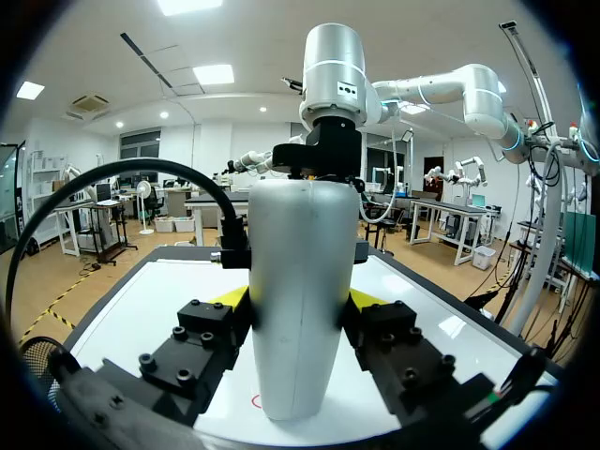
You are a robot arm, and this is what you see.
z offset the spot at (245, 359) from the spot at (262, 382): 7.8 centimetres.
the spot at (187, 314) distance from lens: 6.9 centimetres.
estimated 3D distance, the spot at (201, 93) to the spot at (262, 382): 411.0 centimetres.
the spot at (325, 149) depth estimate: 22.4 centimetres.
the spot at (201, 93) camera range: 282.4 centimetres.
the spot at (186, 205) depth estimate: 136.9 centimetres.
